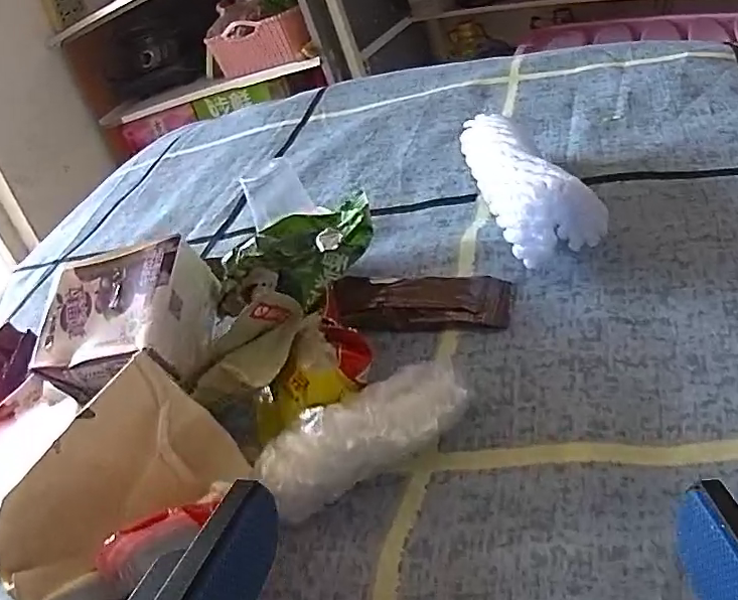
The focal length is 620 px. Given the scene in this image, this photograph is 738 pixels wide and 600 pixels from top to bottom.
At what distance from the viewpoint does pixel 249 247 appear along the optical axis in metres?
0.24

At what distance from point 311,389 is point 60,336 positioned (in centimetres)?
11.6

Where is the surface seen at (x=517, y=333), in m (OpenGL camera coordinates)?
(0.052, -0.012, -0.216)

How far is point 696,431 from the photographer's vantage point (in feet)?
0.52

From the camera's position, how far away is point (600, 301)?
211 millimetres

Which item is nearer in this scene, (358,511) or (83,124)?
(358,511)

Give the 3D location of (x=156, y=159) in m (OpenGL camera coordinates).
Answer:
(-0.206, 0.133, -0.559)

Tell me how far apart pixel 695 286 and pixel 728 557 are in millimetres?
142

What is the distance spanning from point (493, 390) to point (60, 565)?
154mm

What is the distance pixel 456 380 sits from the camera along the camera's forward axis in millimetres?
193

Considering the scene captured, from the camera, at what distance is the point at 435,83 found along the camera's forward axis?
448 mm

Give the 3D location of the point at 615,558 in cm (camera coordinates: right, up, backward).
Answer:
(6.1, -6.6, -13.8)

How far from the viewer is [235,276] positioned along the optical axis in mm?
240

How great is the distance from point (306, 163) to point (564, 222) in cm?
23.4

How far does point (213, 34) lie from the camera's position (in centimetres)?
116.1

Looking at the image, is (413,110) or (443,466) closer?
(443,466)

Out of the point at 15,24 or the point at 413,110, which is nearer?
the point at 413,110

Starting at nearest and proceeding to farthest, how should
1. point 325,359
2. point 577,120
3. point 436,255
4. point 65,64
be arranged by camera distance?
1. point 325,359
2. point 436,255
3. point 577,120
4. point 65,64

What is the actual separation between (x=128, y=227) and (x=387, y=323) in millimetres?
288

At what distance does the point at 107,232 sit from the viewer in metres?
0.46

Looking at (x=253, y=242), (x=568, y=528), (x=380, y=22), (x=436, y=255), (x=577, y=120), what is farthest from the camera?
(x=380, y=22)

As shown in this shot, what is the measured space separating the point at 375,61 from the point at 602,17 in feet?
1.60

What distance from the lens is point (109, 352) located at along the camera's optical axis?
216 millimetres
